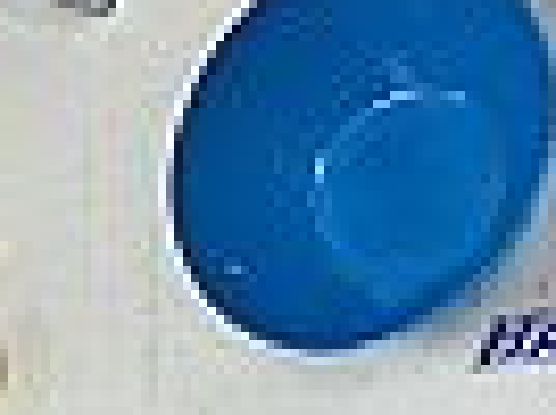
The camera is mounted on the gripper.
The vector from the surface at (120,361) to the surface at (319,128) has a length of 17.9 centimeters.
The camera sees the surface at (443,45) at a depth of 31.0 centimeters.
Given the surface at (120,361) and the surface at (477,78), the farther one from the lens is the surface at (120,361).
The surface at (294,161) lies at roughly 34.8 centimeters from the camera.
The surface at (319,128) has a depth from the camera of 34.8 centimeters.
Of the surface at (78,294) and the surface at (419,294), the one in front from the camera's view is the surface at (419,294).
